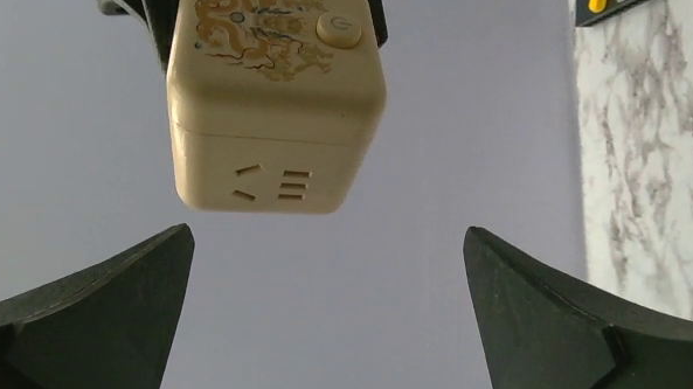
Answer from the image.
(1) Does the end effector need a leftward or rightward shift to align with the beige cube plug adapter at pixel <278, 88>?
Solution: left
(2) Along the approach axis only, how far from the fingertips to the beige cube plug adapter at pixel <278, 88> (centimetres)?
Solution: 1.0 centimetres
